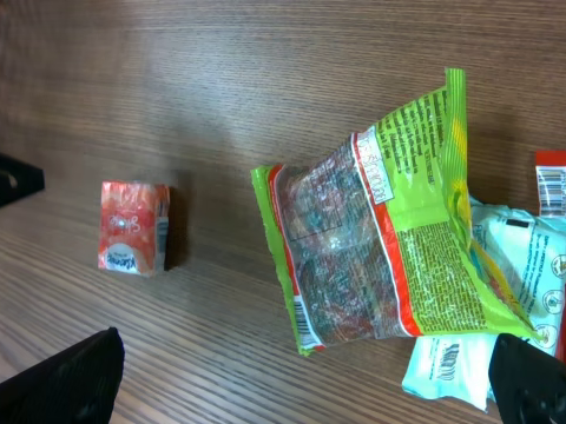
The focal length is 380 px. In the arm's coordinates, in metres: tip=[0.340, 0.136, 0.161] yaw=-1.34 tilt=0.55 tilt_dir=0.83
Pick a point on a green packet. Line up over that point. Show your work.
Green packet: pixel (387, 275)
Where the gripper would land: (383, 276)
Error right in the image ≈ 0.002 m
Error up in the image ≈ 0.001 m
Image right, in the arm's axes = (cos(yaw), sin(yaw)) = (cos(-1.34), sin(-1.34)) = (0.229, -0.973)
Image up, in the arm's axes = (-sin(yaw), cos(yaw)) = (0.973, 0.229)
Move = error right * image right + error up * image up = 0.002 * (0.229, -0.973) + 0.001 * (0.973, 0.229) = (0.001, -0.002) m
Target = tip + move = (0.340, 0.136) + (0.001, -0.002) = (0.341, 0.134) m
Distance to move = sqrt(0.001^2 + (-0.002)^2) = 0.002 m
Lined up to begin with (within 0.02 m)? 0.002 < 0.02, so yes
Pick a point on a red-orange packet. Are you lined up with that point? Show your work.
Red-orange packet: pixel (133, 200)
Where the gripper would land: (383, 276)
Error right in the image ≈ -0.195 m
Error up in the image ≈ 0.047 m
Image right, in the arm's axes = (cos(yaw), sin(yaw)) = (cos(-1.34), sin(-1.34)) = (0.229, -0.973)
Image up, in the arm's axes = (-sin(yaw), cos(yaw)) = (0.973, 0.229)
Move = error right * image right + error up * image up = -0.195 * (0.229, -0.973) + 0.047 * (0.973, 0.229) = (0.001, 0.200) m
Target = tip + move = (0.340, 0.136) + (0.001, 0.200) = (0.341, 0.336) m
Distance to move = sqrt(0.001^2 + 0.200^2) = 0.200 m
Lined up (within 0.02 m)? 0.200 >= 0.02, so no
